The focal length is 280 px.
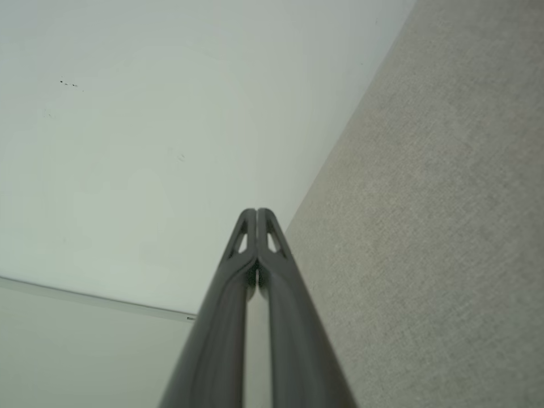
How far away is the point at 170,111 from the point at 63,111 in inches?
8.68

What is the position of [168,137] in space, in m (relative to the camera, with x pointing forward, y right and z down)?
(0.607, -0.231, -0.148)

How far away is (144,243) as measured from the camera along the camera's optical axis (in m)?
0.78

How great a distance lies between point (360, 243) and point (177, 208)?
55.6cm

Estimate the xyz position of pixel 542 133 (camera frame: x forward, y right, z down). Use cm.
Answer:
(15.1, 14.5, -3.8)

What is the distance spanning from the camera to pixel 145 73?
1.734ft

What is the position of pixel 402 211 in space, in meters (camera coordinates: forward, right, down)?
(0.233, 0.106, 0.006)

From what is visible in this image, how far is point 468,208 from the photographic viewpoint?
7.07 inches

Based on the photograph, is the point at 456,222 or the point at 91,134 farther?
the point at 91,134

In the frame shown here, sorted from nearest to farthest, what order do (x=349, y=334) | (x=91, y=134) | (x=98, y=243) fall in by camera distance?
(x=349, y=334), (x=91, y=134), (x=98, y=243)

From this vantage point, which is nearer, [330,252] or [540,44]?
[540,44]

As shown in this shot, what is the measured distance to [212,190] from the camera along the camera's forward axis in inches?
27.10

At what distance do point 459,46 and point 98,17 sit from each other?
0.57m

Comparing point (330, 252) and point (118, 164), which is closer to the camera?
point (330, 252)

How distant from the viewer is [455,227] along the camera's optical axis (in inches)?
7.27

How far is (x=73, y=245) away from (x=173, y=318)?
425mm

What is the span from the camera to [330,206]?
36.2 centimetres

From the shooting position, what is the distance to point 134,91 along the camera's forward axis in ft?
1.79

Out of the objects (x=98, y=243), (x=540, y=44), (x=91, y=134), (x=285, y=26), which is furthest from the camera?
(x=98, y=243)

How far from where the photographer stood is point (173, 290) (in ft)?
2.99

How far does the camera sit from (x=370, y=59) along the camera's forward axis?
0.52 m

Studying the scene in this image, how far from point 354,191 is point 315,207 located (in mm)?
99

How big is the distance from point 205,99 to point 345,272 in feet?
1.47
